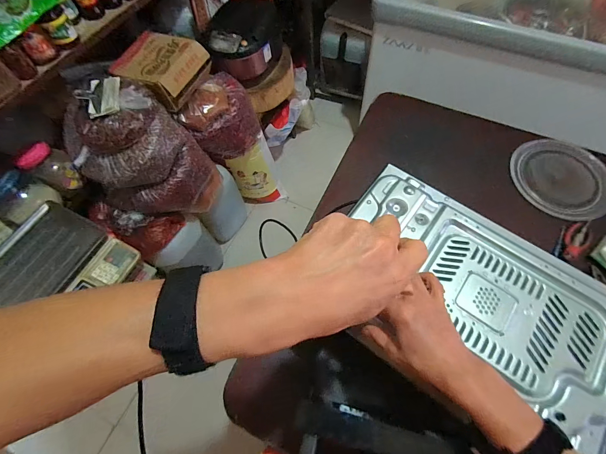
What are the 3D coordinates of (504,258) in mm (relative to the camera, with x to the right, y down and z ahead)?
(308, 48, 476)

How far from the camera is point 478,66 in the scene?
1.183 meters

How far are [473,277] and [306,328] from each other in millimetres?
355

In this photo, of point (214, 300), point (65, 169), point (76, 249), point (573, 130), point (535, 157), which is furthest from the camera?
point (573, 130)

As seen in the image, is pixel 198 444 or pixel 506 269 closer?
pixel 506 269

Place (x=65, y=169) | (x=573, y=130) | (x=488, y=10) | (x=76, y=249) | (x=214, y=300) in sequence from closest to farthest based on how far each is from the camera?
(x=214, y=300), (x=76, y=249), (x=65, y=169), (x=573, y=130), (x=488, y=10)

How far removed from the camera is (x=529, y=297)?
1.466 feet

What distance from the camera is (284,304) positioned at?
0.210m

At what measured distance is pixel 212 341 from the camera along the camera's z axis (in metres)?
0.197

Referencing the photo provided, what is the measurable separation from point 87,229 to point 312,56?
1.432 meters

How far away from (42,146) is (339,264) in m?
1.186

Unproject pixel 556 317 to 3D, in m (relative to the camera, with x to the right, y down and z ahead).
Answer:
(0.352, 0.125, 0.436)

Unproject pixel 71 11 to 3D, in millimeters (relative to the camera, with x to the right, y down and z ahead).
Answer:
(-686, -642, 924)

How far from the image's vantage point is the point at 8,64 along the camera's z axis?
32.52 inches

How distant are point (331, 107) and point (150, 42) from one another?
1069mm

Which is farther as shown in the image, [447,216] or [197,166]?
[197,166]

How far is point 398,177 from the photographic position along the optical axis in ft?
1.795

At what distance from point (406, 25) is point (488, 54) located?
0.331 m

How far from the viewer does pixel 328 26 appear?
1620 mm

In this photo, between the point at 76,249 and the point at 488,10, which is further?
the point at 488,10

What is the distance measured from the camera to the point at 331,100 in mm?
1914

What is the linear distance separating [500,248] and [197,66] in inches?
41.31

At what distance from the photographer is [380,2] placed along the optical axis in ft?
3.611
